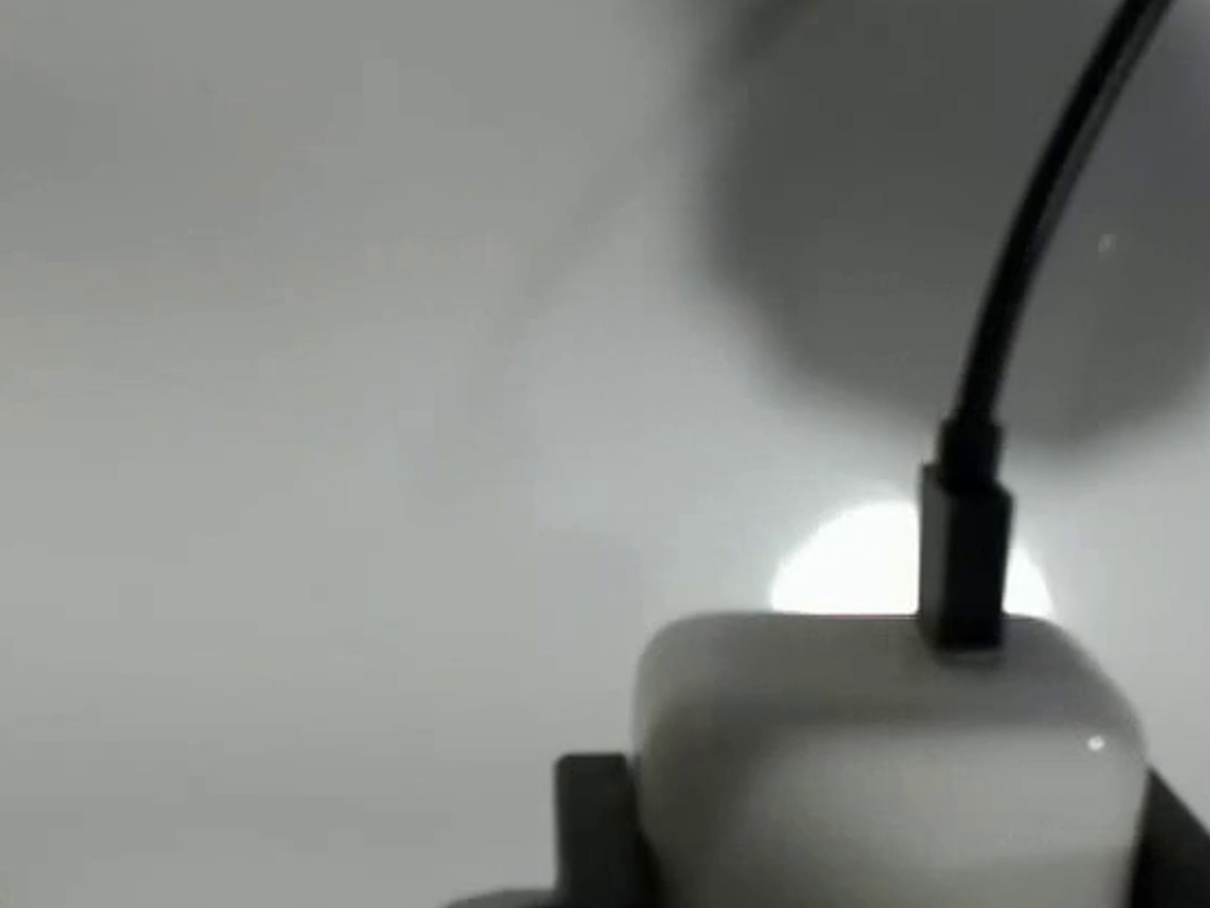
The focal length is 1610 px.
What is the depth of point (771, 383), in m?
0.21
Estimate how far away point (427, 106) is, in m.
0.20
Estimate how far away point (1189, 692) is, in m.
0.22
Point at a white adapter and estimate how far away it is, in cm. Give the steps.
Location: (902, 801)
Opposite edges: (658, 863), (1129, 875)
Size in the image = sqrt((1129 - 658)^2 + (875 - 863)^2) = 471 px
Physical size ≈ 4.2 cm
Distance = focal length * physical size / size in the image = 1610 * 4.2 / 471 = 14.4 cm
